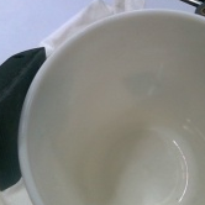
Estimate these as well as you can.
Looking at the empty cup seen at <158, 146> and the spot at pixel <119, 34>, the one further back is the empty cup seen at <158, 146>.
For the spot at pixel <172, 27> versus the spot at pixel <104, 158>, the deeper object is the spot at pixel <104, 158>.
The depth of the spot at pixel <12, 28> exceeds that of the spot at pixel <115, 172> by 23.3 centimetres.
